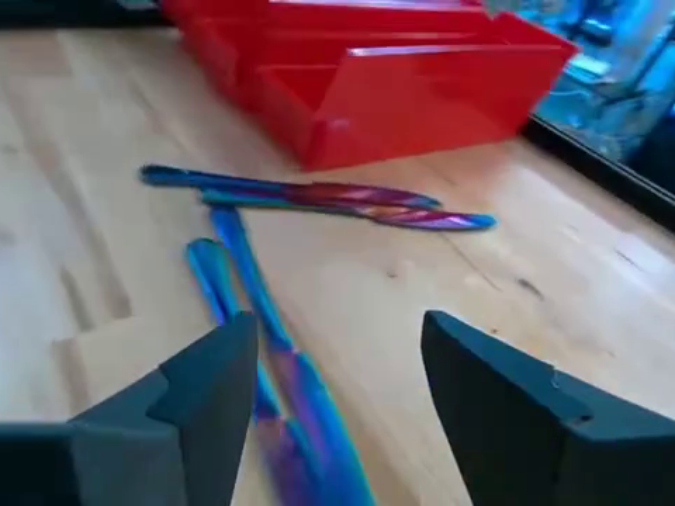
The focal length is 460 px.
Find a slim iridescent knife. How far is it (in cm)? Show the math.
Pixel: (156, 174)
Opposite edges: (139, 174), (440, 204)
Apparent span = sqrt((440 - 139)^2 + (204 - 174)^2) = 302 px
True span ≈ 23.1 cm
Distance from the camera = focal length * true span / apparent span = 460 * 23.1 / 302 = 35.2 cm
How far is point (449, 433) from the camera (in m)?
0.092
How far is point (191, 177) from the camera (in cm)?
33.1
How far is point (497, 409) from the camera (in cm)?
7.4
